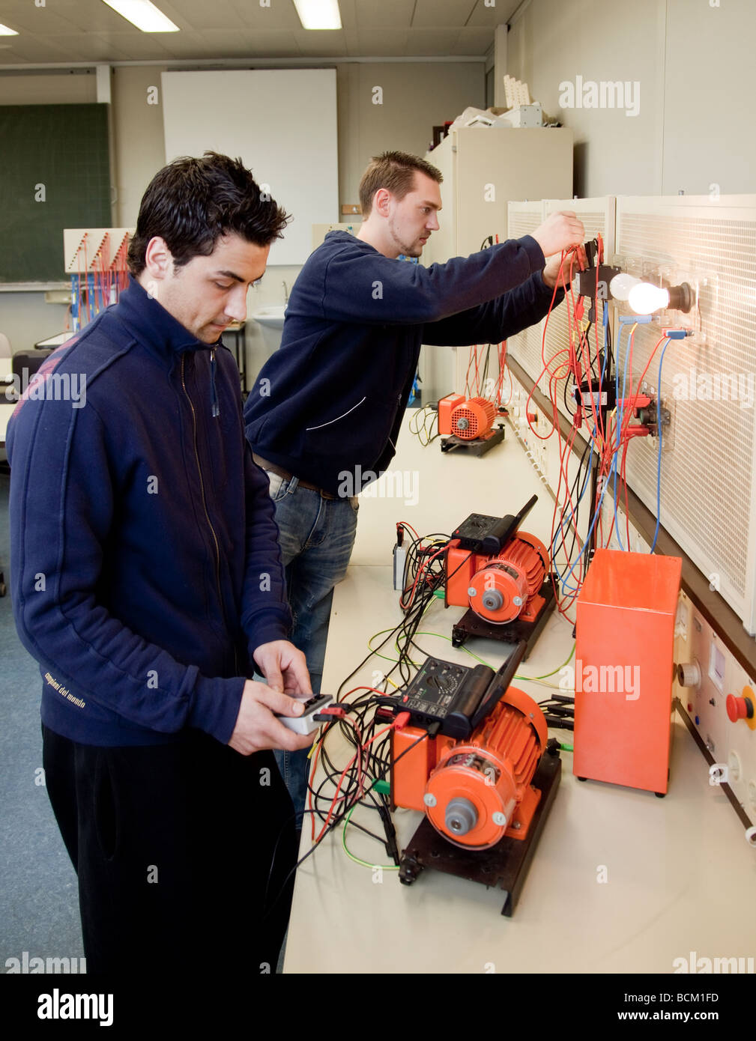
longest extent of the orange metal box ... 0.31 metres
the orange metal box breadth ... 0.13 metres
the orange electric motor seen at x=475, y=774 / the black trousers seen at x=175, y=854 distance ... 0.44 metres
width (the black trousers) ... 0.36 metres
